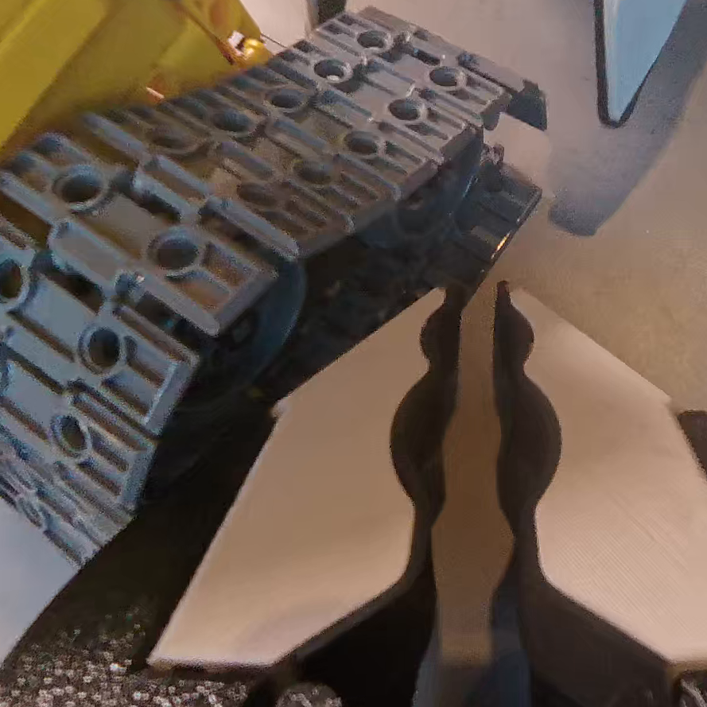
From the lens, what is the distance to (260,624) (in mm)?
70

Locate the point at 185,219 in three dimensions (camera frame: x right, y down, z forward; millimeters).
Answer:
(-19, -17, 87)

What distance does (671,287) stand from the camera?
0.457ft

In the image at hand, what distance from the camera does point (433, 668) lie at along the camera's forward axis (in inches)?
5.41

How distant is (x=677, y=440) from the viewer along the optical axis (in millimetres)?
83

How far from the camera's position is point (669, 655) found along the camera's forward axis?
58 mm

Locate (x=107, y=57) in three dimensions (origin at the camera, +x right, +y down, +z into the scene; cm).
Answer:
(-3.1, -4.0, 9.7)

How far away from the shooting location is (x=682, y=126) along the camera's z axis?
147 mm

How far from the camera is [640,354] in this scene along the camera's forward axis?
0.14m

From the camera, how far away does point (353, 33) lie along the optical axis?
12.1 centimetres

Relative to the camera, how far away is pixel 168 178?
9.1 centimetres
